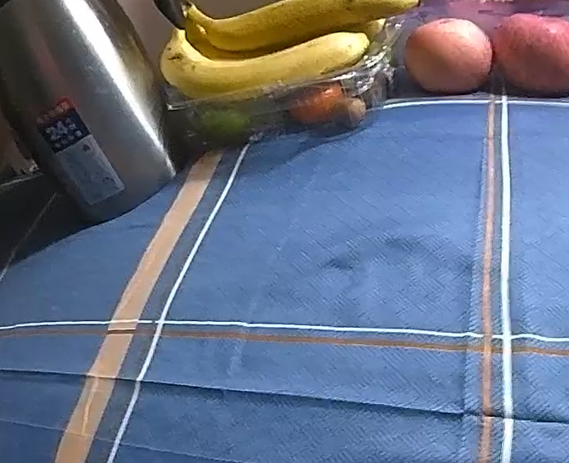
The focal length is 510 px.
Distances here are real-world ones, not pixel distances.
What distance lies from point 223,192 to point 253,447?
0.689ft

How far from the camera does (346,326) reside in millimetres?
254

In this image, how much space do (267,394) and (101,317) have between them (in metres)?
0.151

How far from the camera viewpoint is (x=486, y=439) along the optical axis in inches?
7.27

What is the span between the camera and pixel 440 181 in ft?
1.036

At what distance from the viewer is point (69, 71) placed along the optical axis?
0.349 meters

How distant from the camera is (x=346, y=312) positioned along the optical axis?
260 millimetres

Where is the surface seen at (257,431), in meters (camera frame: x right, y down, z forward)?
(-0.015, 0.094, 0.226)

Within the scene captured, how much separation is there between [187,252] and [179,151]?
12.9 cm

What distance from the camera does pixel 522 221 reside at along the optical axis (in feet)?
0.886

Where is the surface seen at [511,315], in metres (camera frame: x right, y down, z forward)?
(0.111, 0.038, 0.227)

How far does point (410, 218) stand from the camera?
0.298 metres

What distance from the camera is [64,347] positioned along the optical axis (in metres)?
0.323

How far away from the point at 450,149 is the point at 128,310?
242mm

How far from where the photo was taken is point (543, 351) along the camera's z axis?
20.6 centimetres

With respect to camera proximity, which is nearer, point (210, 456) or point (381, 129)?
point (210, 456)

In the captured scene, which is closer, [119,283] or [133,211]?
[119,283]

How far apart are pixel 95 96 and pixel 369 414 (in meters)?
0.309

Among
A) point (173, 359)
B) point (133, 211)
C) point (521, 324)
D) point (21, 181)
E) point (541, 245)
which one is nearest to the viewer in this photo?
point (521, 324)

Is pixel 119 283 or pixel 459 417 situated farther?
pixel 119 283

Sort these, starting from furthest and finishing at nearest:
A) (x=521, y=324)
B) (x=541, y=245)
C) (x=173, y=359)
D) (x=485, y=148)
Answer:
1. (x=485, y=148)
2. (x=173, y=359)
3. (x=541, y=245)
4. (x=521, y=324)

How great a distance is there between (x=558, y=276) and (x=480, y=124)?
0.508ft

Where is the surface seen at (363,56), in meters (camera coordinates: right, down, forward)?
(0.054, -0.139, 0.374)
